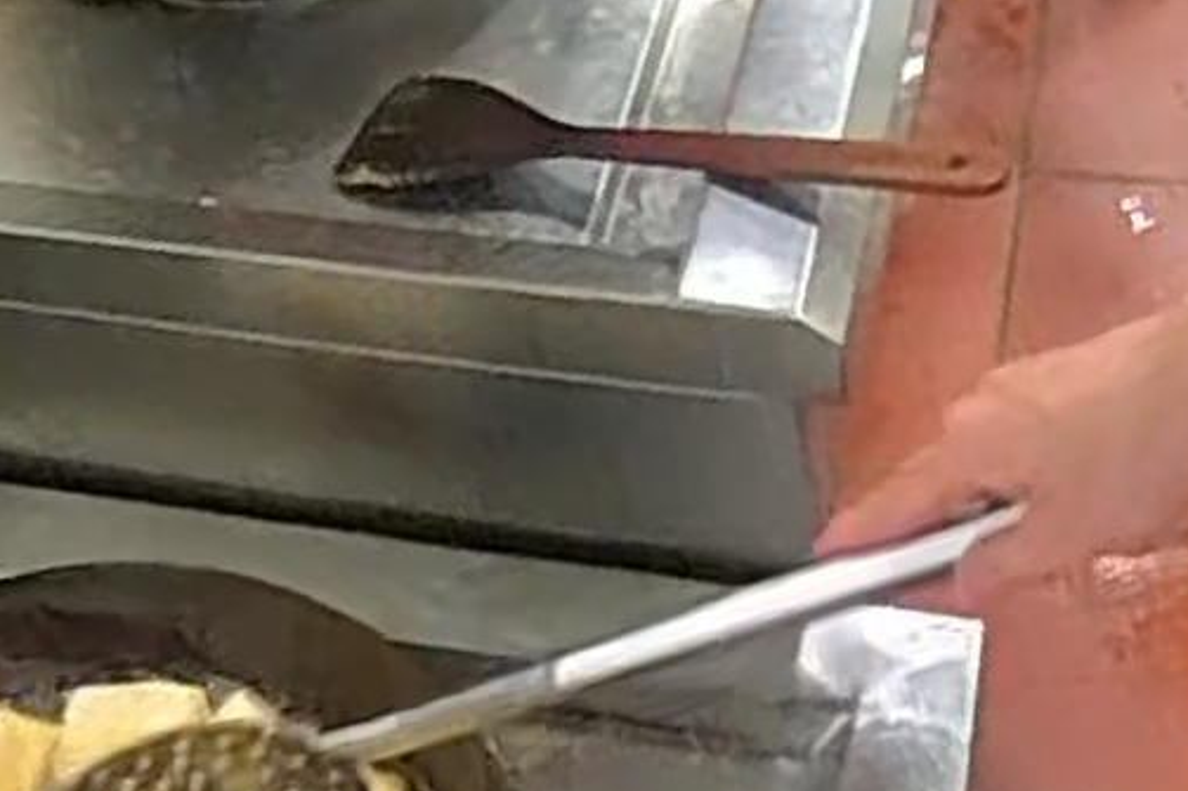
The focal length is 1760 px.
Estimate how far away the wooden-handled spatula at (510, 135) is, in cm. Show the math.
Edges: (336, 160), (1008, 164)
True size ≈ 33.5 cm
Apparent size = sqrt((1008 - 336)^2 + (164 - 160)^2) = 672 px
Depth = focal length * true size / apparent size = 1760 * 33.5 / 672 = 87.7 cm
